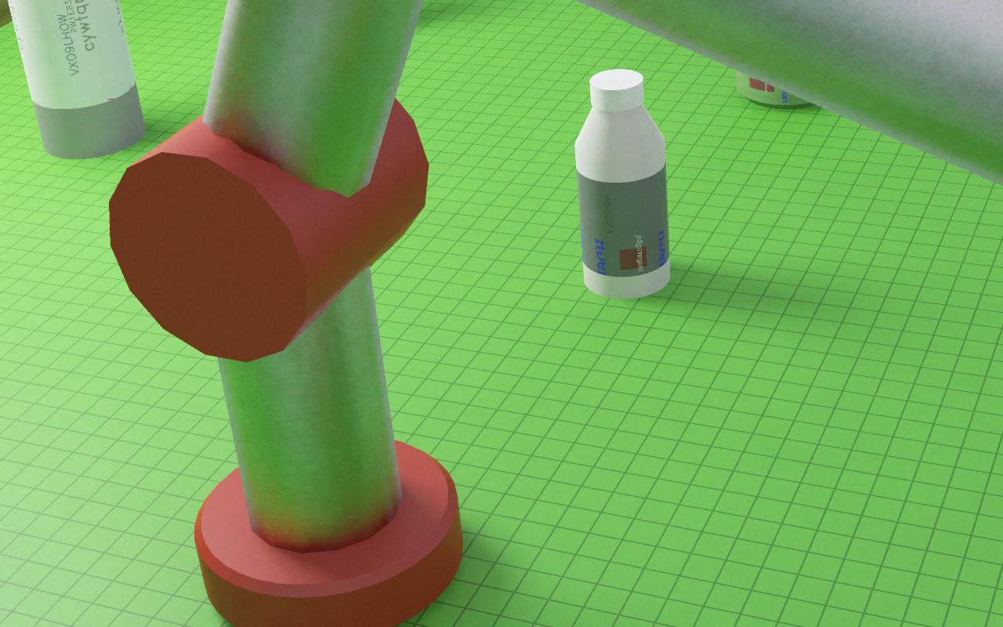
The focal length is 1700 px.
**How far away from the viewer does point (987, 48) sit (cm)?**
From the lens, point (987, 48) is about 48.3 cm away.

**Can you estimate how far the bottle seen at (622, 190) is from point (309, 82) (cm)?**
Measured in 3D, the distance from point (309, 82) to the bottle seen at (622, 190) is 36.2 cm.

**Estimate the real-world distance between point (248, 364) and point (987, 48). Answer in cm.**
The segment joining point (248, 364) and point (987, 48) has a length of 35.1 cm.

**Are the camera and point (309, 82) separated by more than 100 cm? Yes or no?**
no

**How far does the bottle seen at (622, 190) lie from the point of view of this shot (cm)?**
Along the camera's viewing axis, the bottle seen at (622, 190) is 96.6 cm out.

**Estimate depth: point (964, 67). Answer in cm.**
Point (964, 67) has a depth from the camera of 48.8 cm.

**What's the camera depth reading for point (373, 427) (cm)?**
The estimated depth of point (373, 427) from the camera is 74.8 cm.

